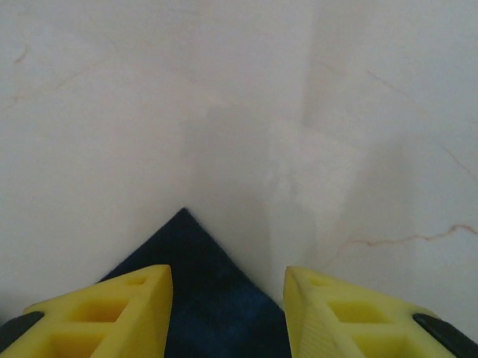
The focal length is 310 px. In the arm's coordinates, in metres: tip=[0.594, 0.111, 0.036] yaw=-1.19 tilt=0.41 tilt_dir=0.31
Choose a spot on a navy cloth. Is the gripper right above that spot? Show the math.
Navy cloth: at (223, 316)
Where the gripper would land: (228, 269)
Offset right in the image ≈ -0.002 m
Offset up in the image ≈ -0.016 m
Image right, in the arm's axes = (cos(yaw), sin(yaw)) = (cos(-1.19), sin(-1.19)) = (0.372, -0.928)
Image up, in the arm's axes = (-sin(yaw), cos(yaw)) = (0.928, 0.372)
Move = offset right * image right + offset up * image up = -0.002 * (0.372, -0.928) + (-0.016) * (0.928, 0.372) = (-0.016, -0.004) m
New position = tip + move = (0.594, 0.111) + (-0.016, -0.004) = (0.578, 0.107) m
Length of the move = sqrt((-0.016)^2 + (-0.004)^2) = 0.016 m
Lined up (within 0.02 m)? 0.016 < 0.02, so yes
